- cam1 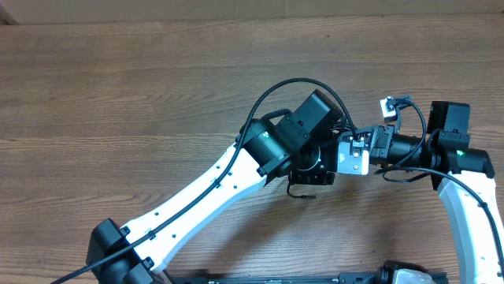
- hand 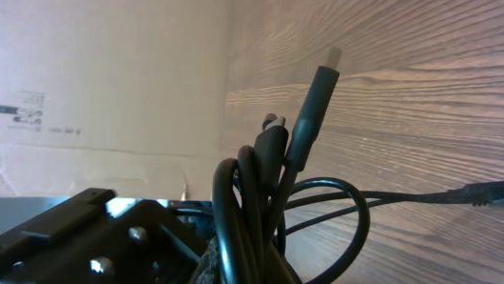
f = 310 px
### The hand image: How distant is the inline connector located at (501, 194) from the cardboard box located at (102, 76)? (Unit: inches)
38.5

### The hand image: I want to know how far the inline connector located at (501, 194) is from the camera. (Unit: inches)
9.3

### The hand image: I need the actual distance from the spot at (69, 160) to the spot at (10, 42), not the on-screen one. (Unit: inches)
14.2

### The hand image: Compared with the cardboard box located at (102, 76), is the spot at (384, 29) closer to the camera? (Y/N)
Y.

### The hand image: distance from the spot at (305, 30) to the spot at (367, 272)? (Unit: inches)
15.9

